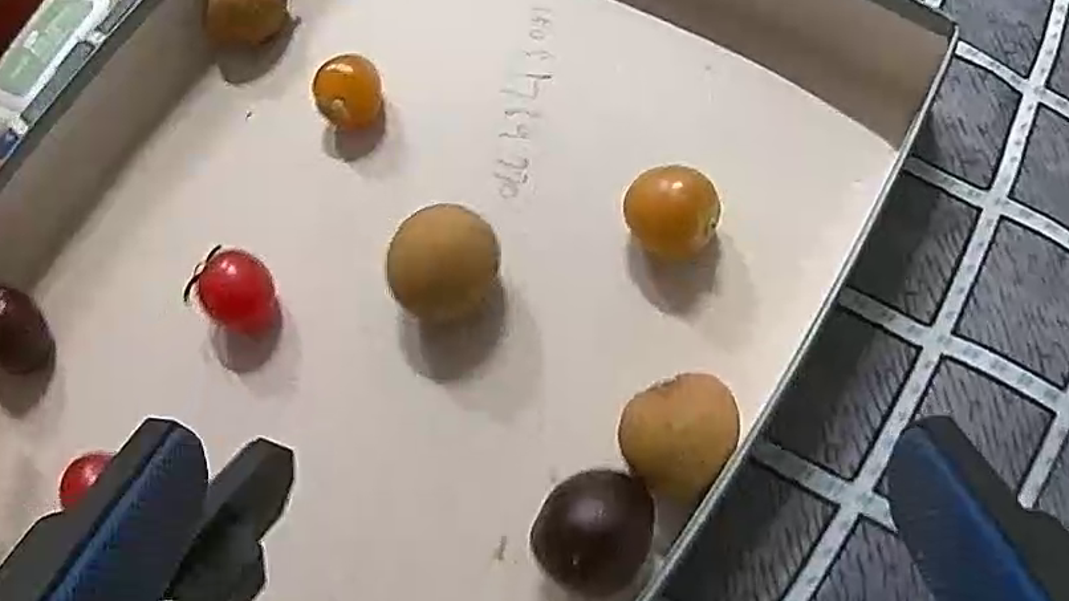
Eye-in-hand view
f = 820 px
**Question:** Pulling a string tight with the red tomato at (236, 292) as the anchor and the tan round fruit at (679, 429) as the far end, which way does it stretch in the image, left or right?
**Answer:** right

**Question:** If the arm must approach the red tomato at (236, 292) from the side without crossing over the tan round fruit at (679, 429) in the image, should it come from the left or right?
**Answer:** left

